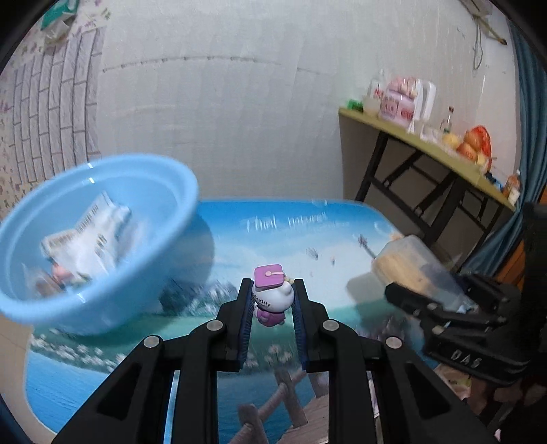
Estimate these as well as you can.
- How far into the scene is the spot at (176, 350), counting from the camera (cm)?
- Approximately 6.6 cm.
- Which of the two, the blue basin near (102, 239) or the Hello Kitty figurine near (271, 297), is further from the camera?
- The blue basin.
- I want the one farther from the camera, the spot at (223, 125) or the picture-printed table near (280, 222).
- The spot at (223, 125).
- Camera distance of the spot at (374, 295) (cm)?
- Approximately 23.3 cm.
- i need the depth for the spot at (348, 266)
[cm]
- Approximately 27.0 cm.
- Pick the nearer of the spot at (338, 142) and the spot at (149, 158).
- The spot at (149, 158).
